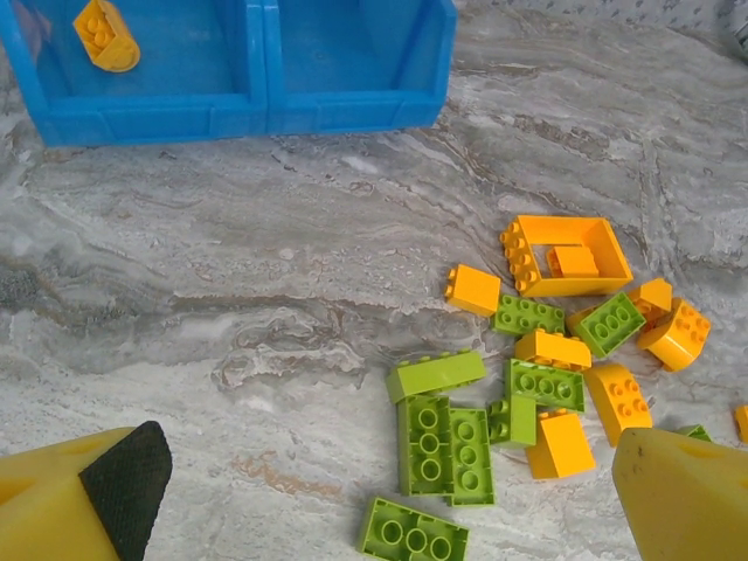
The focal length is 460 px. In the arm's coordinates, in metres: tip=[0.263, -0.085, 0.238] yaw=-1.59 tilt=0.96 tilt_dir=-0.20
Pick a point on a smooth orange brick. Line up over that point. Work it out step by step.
Smooth orange brick: pixel (473, 291)
Going straight down, the gripper lands at: (295, 499)
Offset right in the picture ≈ 0.126 m
Offset up in the picture ≈ 0.153 m
Picture right, in the arm's axes = (cos(yaw), sin(yaw)) = (cos(-1.59), sin(-1.59)) = (-0.019, -1.000)
Picture up, in the arm's axes = (-sin(yaw), cos(yaw)) = (1.000, -0.019)
Move = offset right · picture right + offset up · picture up = 0.126 · (-0.019, -1.000) + 0.153 · (1.000, -0.019) = (0.151, -0.129) m
Goal = tip + move = (0.263, -0.085) + (0.151, -0.129) = (0.414, -0.214) m
Length of the move = √(0.151² + (-0.129)²) = 0.199 m
Lined up to begin with (within 0.02 m)? 0.199 ≥ 0.02, so no
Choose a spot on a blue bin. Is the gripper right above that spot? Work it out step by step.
Blue bin: pixel (199, 81)
Going straight down, the gripper lands at: (295, 499)
Offset right in the picture ≈ -0.116 m
Offset up in the picture ≈ 0.330 m
Picture right, in the arm's axes = (cos(yaw), sin(yaw)) = (cos(-1.59), sin(-1.59)) = (-0.019, -1.000)
Picture up, in the arm's axes = (-sin(yaw), cos(yaw)) = (1.000, -0.019)
Move = offset right · picture right + offset up · picture up = -0.116 · (-0.019, -1.000) + 0.330 · (1.000, -0.019) = (0.332, 0.110) m
Goal = tip + move = (0.263, -0.085) + (0.332, 0.110) = (0.595, 0.025) m
Length of the move = √(0.332² + 0.110²) = 0.350 m
Lined up (within 0.02 m)? 0.350 ≥ 0.02, so no
